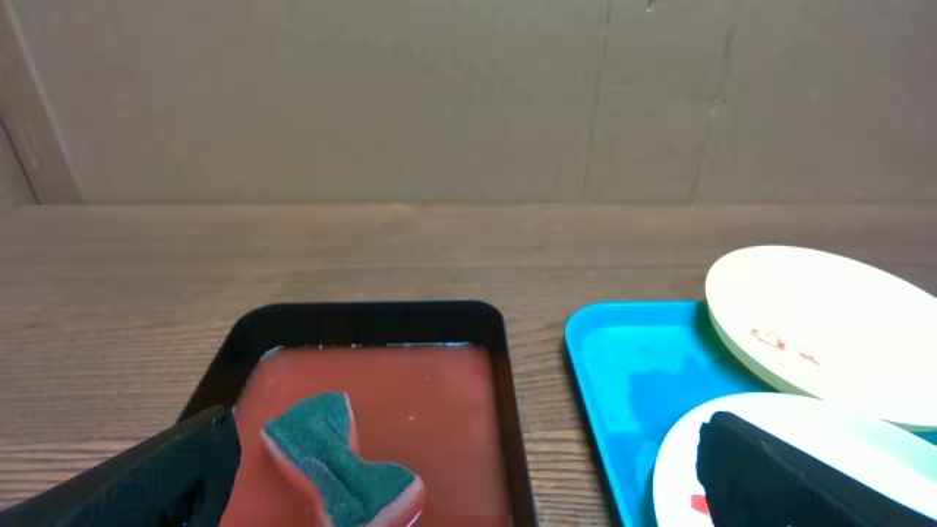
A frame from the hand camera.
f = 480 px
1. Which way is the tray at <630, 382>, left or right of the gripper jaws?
Right.
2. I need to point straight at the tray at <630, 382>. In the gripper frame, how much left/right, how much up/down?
Right: 113 millimetres; down: 149 millimetres.
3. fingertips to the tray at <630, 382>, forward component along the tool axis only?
Approximately 193 millimetres.
